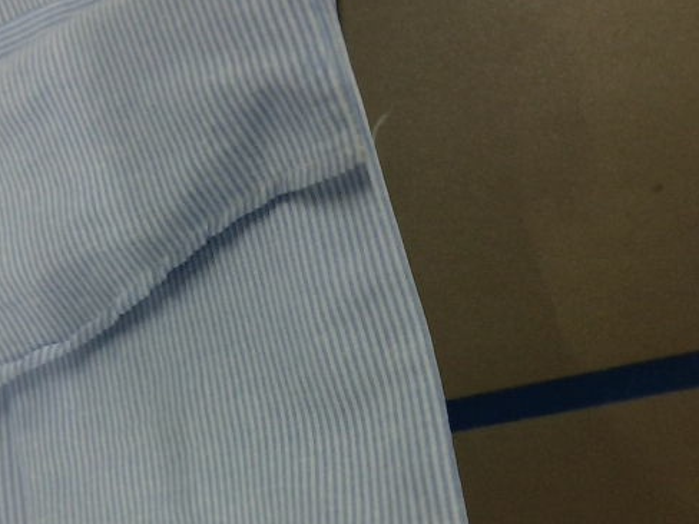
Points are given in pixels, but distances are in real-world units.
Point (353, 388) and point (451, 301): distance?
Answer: around 4.0 cm
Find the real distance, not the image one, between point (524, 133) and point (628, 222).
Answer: around 3.9 cm
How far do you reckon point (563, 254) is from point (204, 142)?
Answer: around 11.5 cm
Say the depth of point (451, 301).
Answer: around 20.3 cm
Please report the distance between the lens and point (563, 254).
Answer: around 19.6 cm
